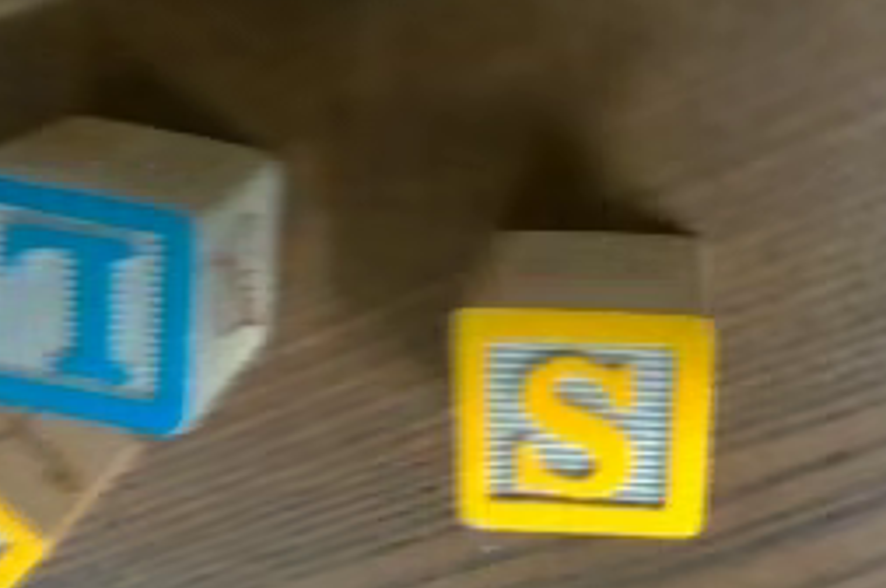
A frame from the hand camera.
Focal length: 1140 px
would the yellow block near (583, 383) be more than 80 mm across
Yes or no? No
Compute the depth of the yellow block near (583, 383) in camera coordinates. The camera is 139 mm from the yellow block near (583, 383).
